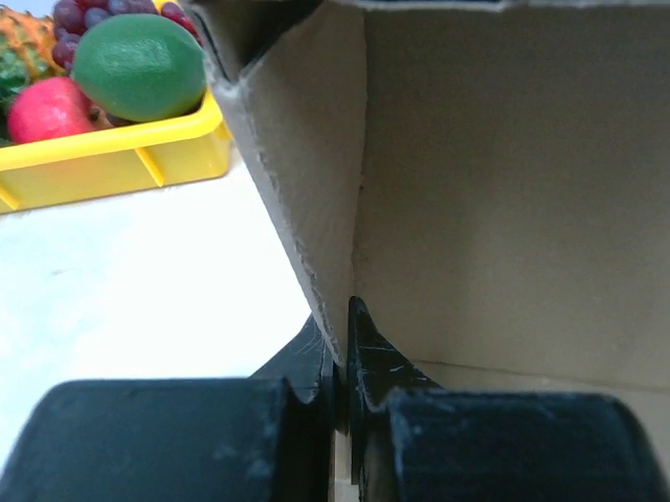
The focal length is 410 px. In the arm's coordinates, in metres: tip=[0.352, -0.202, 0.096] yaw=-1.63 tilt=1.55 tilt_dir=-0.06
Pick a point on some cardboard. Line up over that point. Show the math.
Cardboard: pixel (459, 161)
Going straight down, the gripper lands at: (362, 387)
Gap right in the image ≈ 0.044 m
Gap up in the image ≈ 0.031 m
Image right, in the arm's axes = (cos(yaw), sin(yaw)) = (cos(-1.63), sin(-1.63)) = (-0.059, -0.998)
Image up, in the arm's axes = (-sin(yaw), cos(yaw)) = (0.998, -0.059)
Move = gap right · image right + gap up · image up = 0.044 · (-0.059, -0.998) + 0.031 · (0.998, -0.059) = (0.028, -0.046) m
New position = tip + move = (0.352, -0.202) + (0.028, -0.046) = (0.380, -0.248) m
Length of the move = √(0.028² + (-0.046)²) = 0.054 m
Lined up already (within 0.02 m)? 0.054 ≥ 0.02, so no
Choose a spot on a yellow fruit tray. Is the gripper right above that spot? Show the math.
Yellow fruit tray: pixel (184, 149)
Going straight down, the gripper lands at: (362, 387)
Gap right in the image ≈ -0.120 m
Gap up in the image ≈ 0.163 m
Image right, in the arm's axes = (cos(yaw), sin(yaw)) = (cos(-1.63), sin(-1.63)) = (-0.059, -0.998)
Image up, in the arm's axes = (-sin(yaw), cos(yaw)) = (0.998, -0.059)
Move = gap right · image right + gap up · image up = -0.120 · (-0.059, -0.998) + 0.163 · (0.998, -0.059) = (0.170, 0.110) m
New position = tip + move = (0.352, -0.202) + (0.170, 0.110) = (0.522, -0.092) m
Length of the move = √(0.170² + 0.110²) = 0.202 m
Lined up (within 0.02 m)? 0.202 ≥ 0.02, so no
